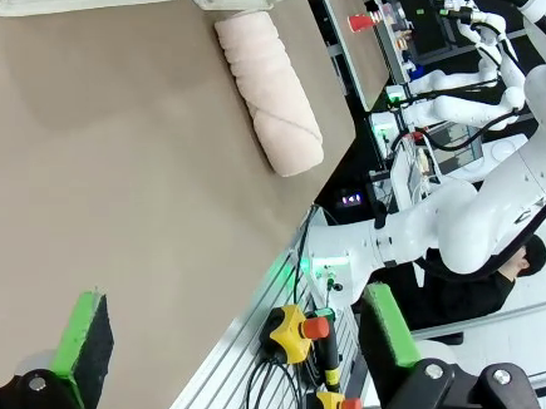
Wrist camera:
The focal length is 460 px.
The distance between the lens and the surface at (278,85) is 0.542 m.
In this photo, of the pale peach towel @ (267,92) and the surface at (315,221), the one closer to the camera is the pale peach towel @ (267,92).
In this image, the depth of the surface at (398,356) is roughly 0.114 m.
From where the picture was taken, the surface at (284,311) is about 0.790 m away.
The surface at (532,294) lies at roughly 3.090 m from the camera.
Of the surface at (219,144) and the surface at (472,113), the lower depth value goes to the surface at (219,144).
